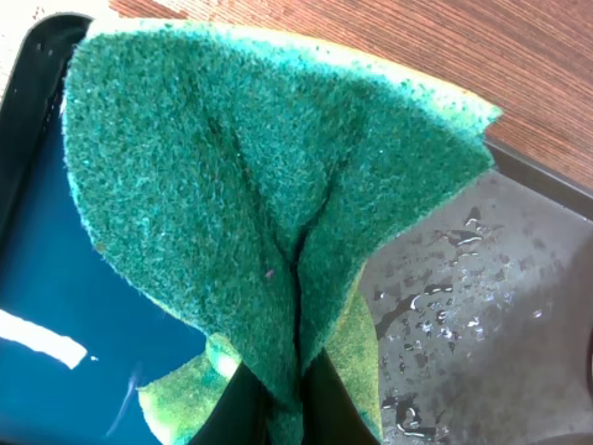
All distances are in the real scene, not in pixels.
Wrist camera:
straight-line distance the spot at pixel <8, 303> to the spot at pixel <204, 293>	23.7 centimeters
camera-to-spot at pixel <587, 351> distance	31.1 centimeters
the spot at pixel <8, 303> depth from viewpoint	24.1 centimeters
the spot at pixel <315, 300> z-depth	8.1 centimeters
